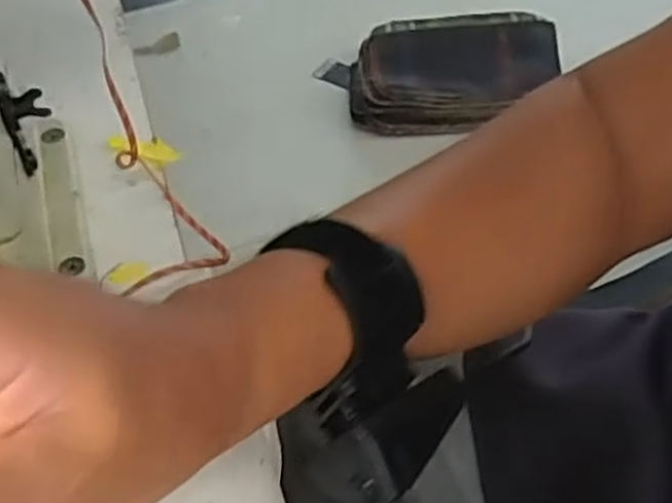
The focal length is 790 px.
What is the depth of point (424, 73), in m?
0.817
